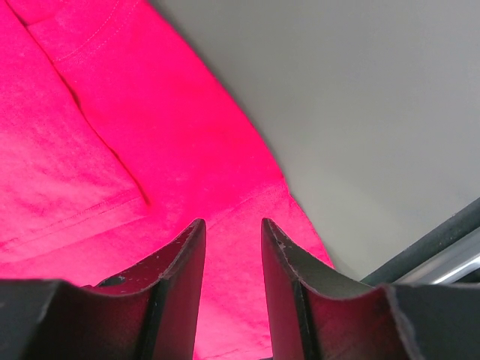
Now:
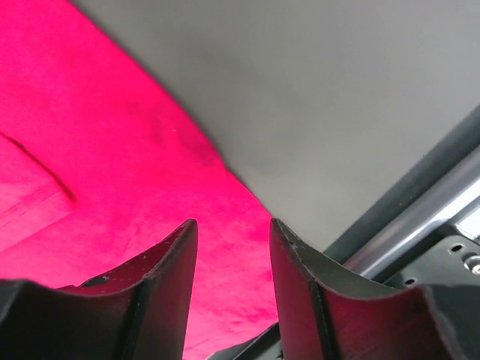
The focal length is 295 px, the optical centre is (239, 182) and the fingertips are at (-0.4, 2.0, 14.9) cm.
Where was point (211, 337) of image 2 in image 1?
[241, 348]
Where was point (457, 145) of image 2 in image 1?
out of view
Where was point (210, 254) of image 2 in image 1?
[258, 269]
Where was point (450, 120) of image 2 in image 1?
out of view
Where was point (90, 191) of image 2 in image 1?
[164, 200]
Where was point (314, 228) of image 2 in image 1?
[357, 256]
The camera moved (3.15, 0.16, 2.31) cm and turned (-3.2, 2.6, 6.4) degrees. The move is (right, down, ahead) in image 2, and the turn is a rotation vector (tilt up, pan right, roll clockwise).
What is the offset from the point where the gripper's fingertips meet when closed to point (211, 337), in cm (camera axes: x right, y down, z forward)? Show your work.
Match in image 1: (241, 348)
Lens distortion: small
Without the rotation = (241, 348) rotated by (3.2, -2.6, -6.4) degrees = (245, 326)
Parallax in x = 245 − 211 = 34 px
Pixels from centre = 245 − 239 = 6 px
Depth = (focal length × move right − pixels from centre × move ahead) / parallax = (295 × 3.15 − 6 × 2.31) / 34 = (929.25 − 13.86) / 34 = 915.39 / 34 = 26.9 cm
Right of the camera ≈ -2.6 cm
Down from the camera ≈ 14.3 cm
From the fingertips = (right, down, depth) − fingertips = (-2.6, 14.3, 26.9) − (-0.4, 2.0, 14.9) = (-2.2, 12.3, 12.0) cm
Between the fingers? no
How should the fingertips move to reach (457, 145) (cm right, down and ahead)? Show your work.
Match in image 1: out of view, so can't triangulate
Depth by eye ≈ 16.5 cm
Right of the camera ≈ 12.4 cm
Down from the camera ≈ -2.1 cm
From the fingertips = (right, down, depth) − fingertips = (12.4, -2.1, 16.5) − (-0.4, 2.0, 14.9) = (12.8, -4.1, 1.6) cm
Between the fingers? no
